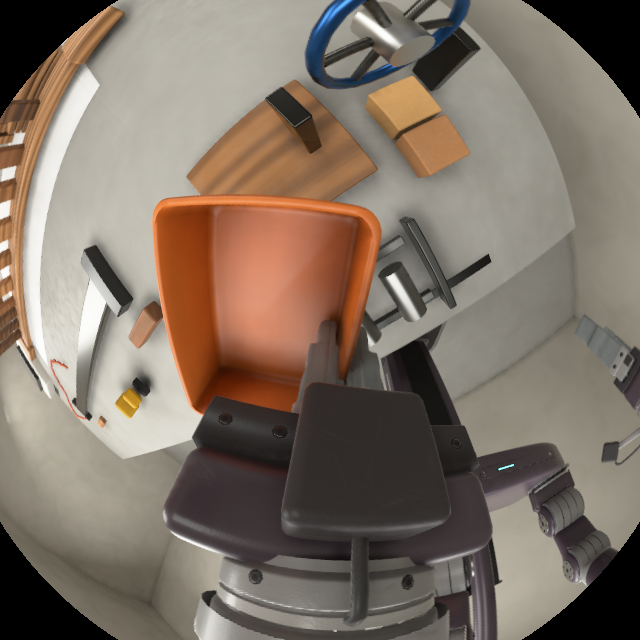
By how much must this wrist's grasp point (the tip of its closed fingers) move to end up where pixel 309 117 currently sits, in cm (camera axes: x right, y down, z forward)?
(-2.4, -21.6, 0.8)

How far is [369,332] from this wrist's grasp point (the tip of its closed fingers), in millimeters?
218

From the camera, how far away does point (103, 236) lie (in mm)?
387

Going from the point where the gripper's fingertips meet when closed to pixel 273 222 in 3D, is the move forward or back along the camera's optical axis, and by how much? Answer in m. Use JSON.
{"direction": "back", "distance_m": 0.034}

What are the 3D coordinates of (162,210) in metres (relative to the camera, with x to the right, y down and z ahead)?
(-0.070, -0.049, 0.076)

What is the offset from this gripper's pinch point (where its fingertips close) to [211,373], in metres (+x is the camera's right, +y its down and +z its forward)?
(-0.100, 0.028, 0.006)

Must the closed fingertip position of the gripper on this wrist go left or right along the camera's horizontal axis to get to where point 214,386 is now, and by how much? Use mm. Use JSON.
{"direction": "left", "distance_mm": 97}

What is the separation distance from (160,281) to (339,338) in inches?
4.24

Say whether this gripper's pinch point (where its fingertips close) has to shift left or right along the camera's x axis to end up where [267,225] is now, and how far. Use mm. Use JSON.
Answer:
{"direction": "left", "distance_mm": 45}

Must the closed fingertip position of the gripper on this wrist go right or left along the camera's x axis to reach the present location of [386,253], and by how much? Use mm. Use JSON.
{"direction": "right", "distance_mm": 99}

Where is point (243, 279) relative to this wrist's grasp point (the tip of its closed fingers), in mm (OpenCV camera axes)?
(-64, -40, -15)

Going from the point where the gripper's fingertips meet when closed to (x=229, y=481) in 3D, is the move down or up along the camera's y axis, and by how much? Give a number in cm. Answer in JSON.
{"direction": "down", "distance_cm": 2.7}

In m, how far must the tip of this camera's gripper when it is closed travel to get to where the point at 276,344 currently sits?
0.046

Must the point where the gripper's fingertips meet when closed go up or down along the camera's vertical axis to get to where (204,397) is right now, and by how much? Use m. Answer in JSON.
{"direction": "down", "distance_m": 0.044}

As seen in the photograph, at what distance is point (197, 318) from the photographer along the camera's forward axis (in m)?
0.133

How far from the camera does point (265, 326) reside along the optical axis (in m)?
0.157

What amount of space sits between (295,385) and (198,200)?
0.484ft

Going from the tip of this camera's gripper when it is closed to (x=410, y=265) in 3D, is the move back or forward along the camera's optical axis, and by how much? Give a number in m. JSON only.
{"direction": "forward", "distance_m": 0.230}

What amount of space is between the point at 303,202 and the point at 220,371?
6.08 inches

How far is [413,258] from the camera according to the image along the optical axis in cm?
38.0
